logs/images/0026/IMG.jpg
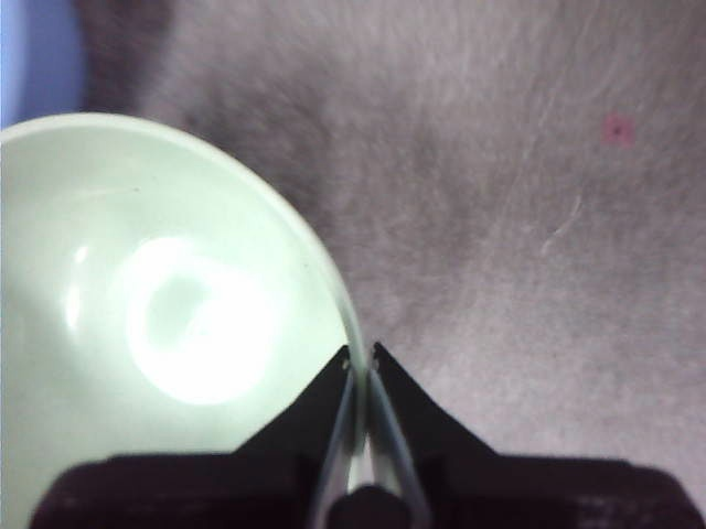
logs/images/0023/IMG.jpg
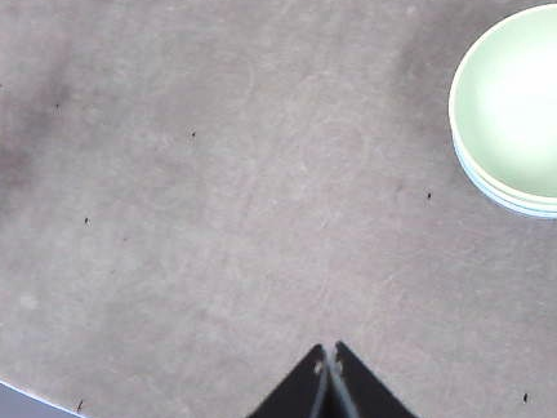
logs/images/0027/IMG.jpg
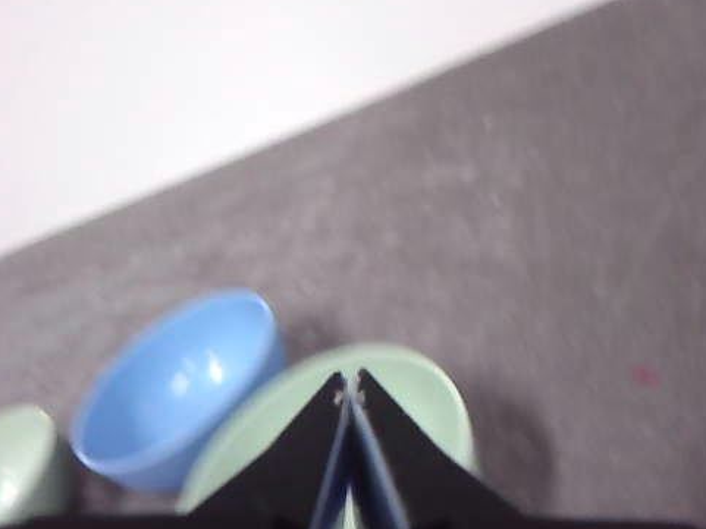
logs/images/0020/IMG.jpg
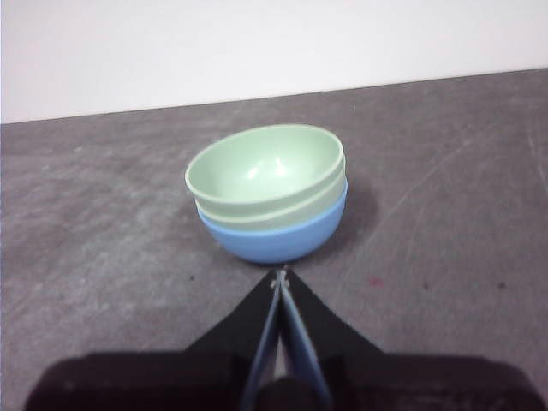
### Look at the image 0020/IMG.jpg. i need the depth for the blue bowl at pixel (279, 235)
293 mm

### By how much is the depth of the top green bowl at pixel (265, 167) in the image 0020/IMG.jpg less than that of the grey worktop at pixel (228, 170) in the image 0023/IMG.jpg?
116 mm

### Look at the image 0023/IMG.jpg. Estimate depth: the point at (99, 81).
572 mm

